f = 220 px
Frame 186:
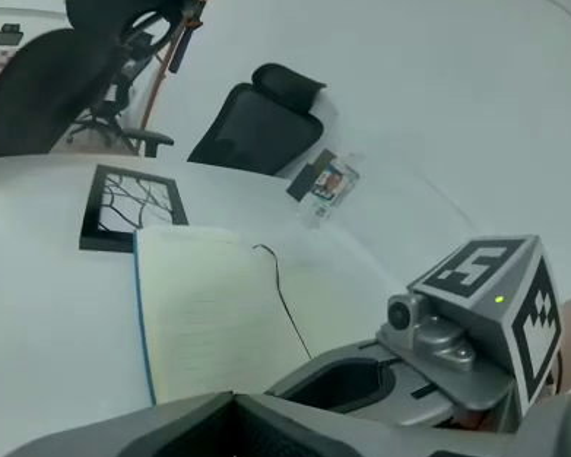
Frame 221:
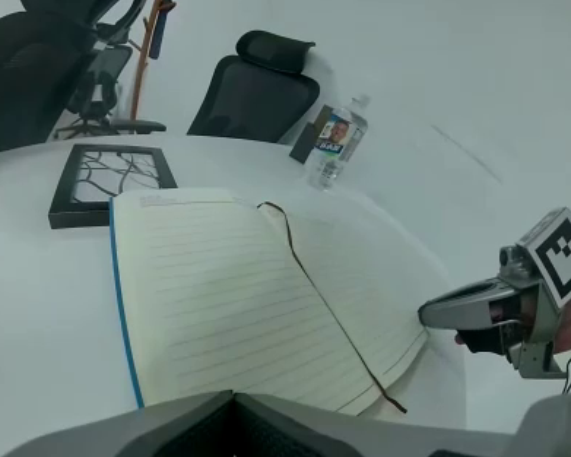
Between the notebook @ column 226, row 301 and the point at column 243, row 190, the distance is 0.190 m.
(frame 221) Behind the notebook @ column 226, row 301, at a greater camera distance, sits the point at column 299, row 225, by 0.145 m.
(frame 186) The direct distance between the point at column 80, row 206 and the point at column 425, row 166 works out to 0.941 m.
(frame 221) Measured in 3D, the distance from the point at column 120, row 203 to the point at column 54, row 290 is 0.088 m.
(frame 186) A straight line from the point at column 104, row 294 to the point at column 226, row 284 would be 0.119 m long.
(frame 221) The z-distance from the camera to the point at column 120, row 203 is 0.148 m.
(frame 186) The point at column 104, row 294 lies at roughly 0.123 m from the camera.
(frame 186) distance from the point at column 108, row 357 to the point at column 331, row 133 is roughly 1.021 m
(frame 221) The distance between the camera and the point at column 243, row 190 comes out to 0.294 m.
